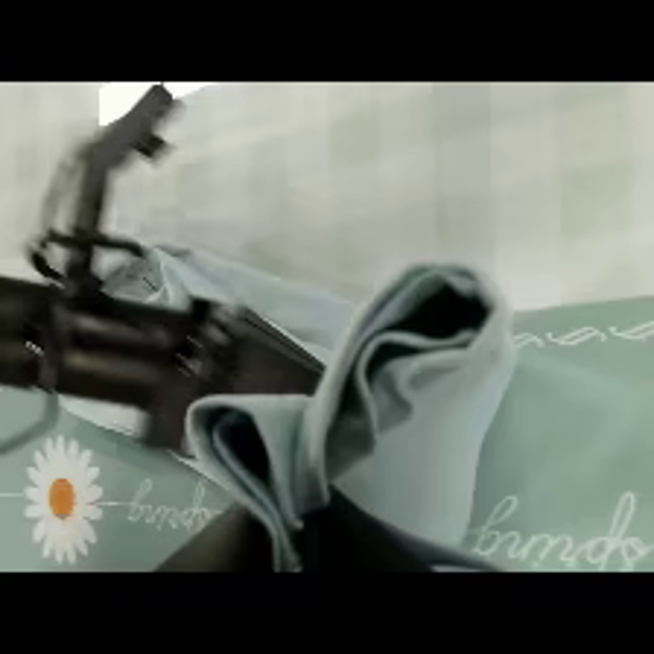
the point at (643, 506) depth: 0.367 metres
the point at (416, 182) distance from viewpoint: 0.452 metres
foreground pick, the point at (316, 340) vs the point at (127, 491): The point at (316, 340)
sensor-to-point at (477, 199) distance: 0.427 metres
